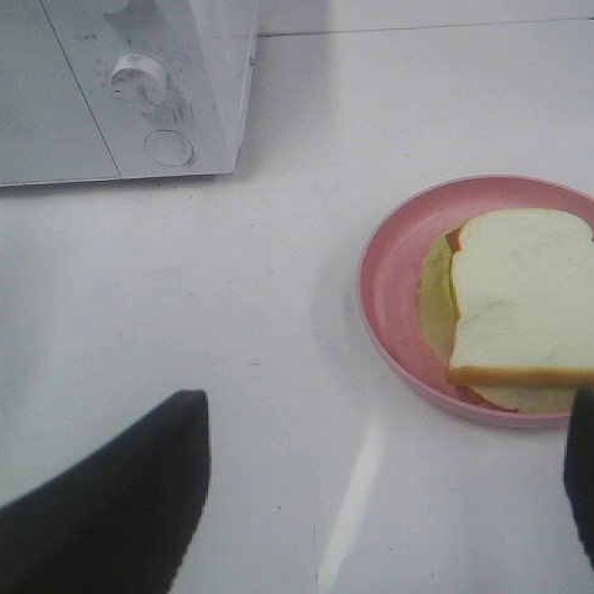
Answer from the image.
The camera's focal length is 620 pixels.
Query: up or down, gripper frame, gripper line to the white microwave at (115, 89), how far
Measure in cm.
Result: up: 3.7 centimetres
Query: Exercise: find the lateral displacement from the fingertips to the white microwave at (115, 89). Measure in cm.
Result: left: 18.1 centimetres
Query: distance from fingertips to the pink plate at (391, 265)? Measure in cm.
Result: 33.6 centimetres
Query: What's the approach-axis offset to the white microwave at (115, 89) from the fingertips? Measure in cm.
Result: 34.7 centimetres
